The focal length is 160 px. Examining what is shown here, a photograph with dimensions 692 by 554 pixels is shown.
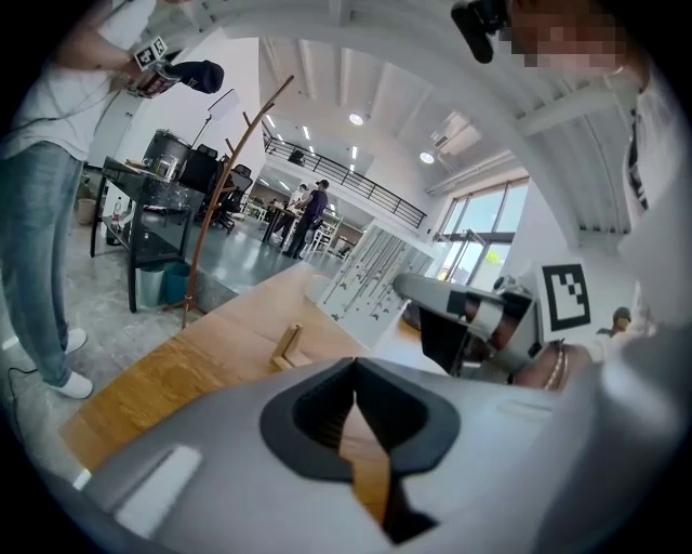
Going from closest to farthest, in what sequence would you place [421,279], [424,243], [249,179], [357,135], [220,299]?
[421,279] → [424,243] → [220,299] → [249,179] → [357,135]

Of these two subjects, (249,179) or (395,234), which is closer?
(395,234)

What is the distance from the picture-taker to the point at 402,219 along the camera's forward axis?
17.952ft

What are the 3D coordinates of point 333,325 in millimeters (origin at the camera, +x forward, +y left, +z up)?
(419, 40, -129)

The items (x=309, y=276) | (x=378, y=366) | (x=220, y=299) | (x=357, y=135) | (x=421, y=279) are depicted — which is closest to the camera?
(x=378, y=366)

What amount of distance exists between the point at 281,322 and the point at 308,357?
3.73 inches

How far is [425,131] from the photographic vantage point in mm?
3579

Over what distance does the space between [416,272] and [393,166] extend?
6123 mm

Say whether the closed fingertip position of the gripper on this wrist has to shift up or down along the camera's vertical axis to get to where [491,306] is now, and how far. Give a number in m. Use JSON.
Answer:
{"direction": "up", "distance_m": 0.028}

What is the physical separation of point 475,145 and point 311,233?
16.320 ft

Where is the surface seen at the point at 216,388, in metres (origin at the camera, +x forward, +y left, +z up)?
(0.125, 0.141, -0.120)

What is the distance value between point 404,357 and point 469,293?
0.377 m

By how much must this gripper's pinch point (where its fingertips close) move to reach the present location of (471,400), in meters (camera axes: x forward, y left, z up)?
(-0.065, -0.039, 0.005)

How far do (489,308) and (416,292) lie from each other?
6.7 cm

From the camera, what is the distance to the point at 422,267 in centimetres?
17.3

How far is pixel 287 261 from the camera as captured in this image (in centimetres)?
242.1

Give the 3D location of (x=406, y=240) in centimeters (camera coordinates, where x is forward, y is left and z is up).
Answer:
(18.5, -6.7, 4.2)

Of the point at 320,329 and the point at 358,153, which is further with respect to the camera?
the point at 358,153

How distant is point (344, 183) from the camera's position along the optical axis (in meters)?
5.160

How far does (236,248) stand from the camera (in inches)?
72.59

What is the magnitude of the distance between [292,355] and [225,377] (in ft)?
0.315

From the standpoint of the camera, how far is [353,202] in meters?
5.279

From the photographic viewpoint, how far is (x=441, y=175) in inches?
190.61

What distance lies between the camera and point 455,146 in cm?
352.7

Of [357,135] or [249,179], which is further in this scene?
[357,135]

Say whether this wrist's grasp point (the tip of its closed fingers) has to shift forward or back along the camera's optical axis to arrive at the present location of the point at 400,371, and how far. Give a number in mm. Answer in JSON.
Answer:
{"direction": "back", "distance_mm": 32}

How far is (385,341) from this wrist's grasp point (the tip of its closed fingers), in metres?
0.411
